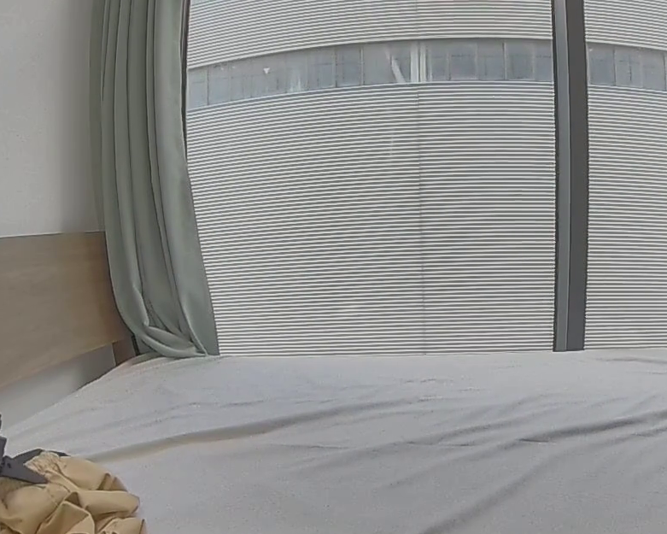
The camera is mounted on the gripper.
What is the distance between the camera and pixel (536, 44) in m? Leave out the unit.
1.42
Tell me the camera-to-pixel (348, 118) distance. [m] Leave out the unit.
1.58
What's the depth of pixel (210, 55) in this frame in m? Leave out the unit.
1.67
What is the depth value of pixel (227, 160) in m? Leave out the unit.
1.68
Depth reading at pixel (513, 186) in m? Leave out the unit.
1.47
